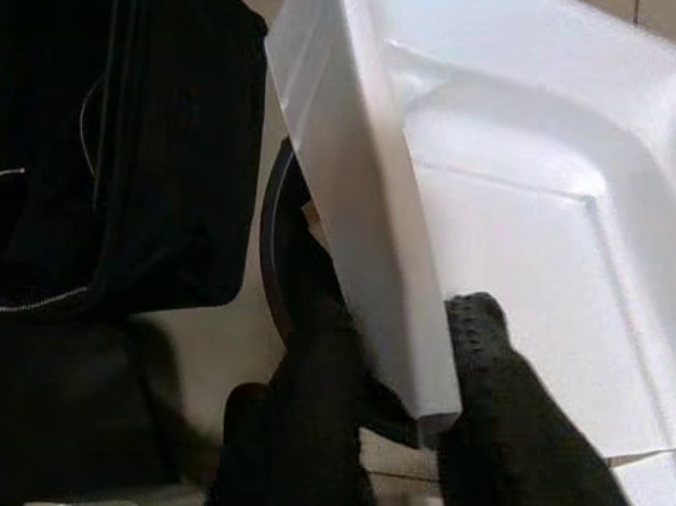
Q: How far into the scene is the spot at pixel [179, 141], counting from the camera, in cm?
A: 45.7 cm
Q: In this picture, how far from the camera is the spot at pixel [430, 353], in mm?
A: 71 mm
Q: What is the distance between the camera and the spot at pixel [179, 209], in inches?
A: 18.3 in
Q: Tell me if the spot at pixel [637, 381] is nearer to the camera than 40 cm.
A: yes
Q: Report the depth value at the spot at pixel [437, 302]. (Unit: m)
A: 0.075 m
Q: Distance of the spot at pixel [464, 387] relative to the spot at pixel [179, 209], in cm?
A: 42.4 cm
